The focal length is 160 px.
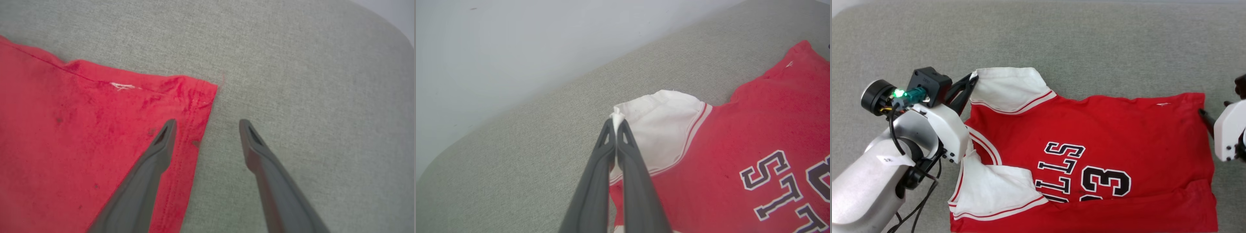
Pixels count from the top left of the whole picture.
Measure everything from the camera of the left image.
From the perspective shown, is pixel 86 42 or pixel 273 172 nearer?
pixel 273 172

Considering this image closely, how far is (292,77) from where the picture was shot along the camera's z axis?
0.545 ft

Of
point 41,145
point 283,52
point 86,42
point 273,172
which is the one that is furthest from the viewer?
point 283,52

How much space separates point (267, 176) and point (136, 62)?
14.0 cm

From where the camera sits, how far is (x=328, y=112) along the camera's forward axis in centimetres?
16.5

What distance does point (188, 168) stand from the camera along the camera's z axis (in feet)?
0.431

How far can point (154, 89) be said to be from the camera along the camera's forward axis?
0.444 ft

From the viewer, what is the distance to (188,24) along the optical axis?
161 millimetres

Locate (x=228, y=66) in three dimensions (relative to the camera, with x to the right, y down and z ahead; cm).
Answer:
(2.2, -4.9, 15.7)

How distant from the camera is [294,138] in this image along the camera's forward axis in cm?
15.3

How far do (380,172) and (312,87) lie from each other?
124mm

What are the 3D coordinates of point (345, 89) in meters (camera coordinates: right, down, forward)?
(0.159, -0.029, 0.174)

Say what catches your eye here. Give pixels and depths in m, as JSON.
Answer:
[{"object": "red cloth", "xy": [64, 135], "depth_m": 0.121}]

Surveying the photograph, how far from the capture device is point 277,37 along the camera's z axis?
175mm

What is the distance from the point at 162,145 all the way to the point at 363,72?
0.249 meters

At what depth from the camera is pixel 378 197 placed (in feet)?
0.521

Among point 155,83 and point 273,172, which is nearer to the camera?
point 273,172

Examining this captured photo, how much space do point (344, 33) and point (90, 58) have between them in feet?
0.966
